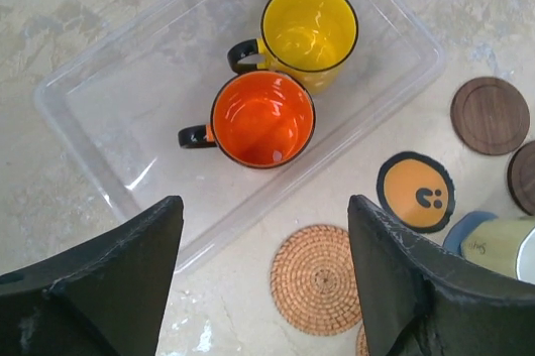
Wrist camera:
[request] If the photo is rotated 90 degrees clockwise, which ends up farther right: the red-orange mug at [262, 115] or the yellow mug at [309, 21]? Return JSON.
[reply] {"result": "the yellow mug"}
[request] If this photo were turned upside down, which would then appear lower in it: the yellow mug at [309, 21] or the red-orange mug at [262, 115]? Return JSON.
[reply] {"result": "the yellow mug"}
